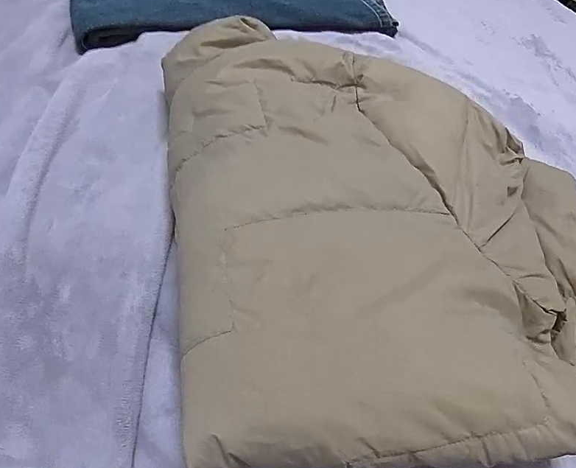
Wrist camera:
true distance the point at (555,124) to the point at (55,194): 59.4 centimetres
further back: the tan puffer jacket at pixel (363,259) or the point at (136,37): the point at (136,37)
